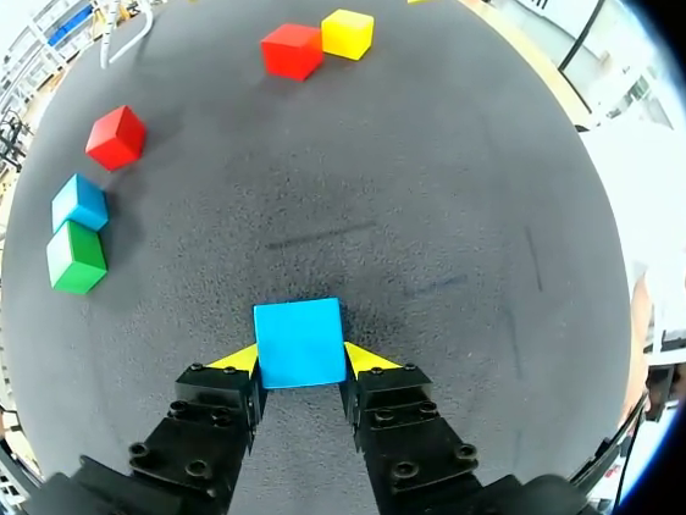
Which sits in front relative to the camera, the spot at pixel (341, 344) or the spot at pixel (237, 42)?
the spot at pixel (341, 344)
is the camera less than 10 centimetres away from the blue cube at (298, 334)
(yes/no)
yes
What distance is the spot at pixel (328, 347) from the camera at?
~8.6 centimetres
distance from camera to the spot at pixel (337, 468)?
~9.5 centimetres
hey which is further back, the spot at pixel (119, 118) or the spot at pixel (155, 138)
the spot at pixel (155, 138)
The spot at pixel (337, 468) from the blue cube at (298, 334), distance?
~7.9 centimetres
What's the z-distance of the spot at pixel (192, 241) from the camera?
~11.4 centimetres
